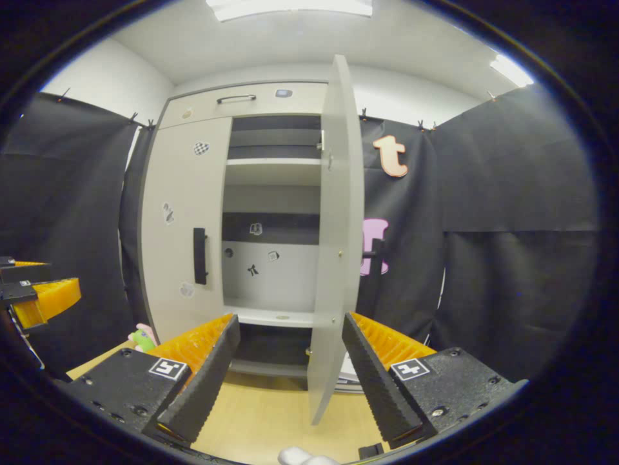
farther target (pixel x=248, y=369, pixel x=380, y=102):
pixel x=380, y=102
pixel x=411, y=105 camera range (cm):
79.5
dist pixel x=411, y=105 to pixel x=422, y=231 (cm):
75.9
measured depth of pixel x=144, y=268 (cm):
30.1
